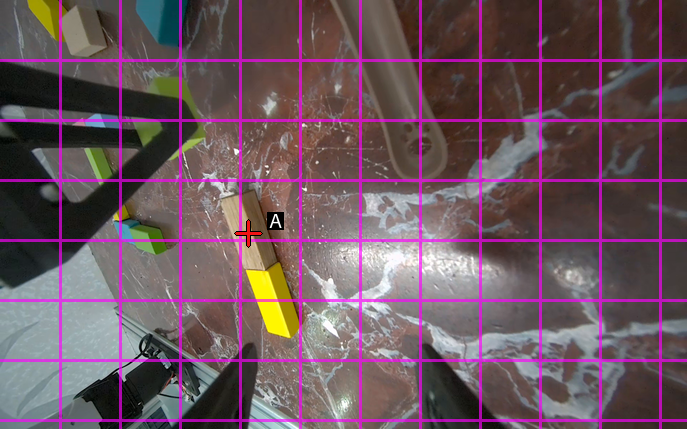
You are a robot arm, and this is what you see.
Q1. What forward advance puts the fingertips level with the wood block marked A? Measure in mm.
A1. 100 mm

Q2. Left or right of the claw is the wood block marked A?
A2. Left

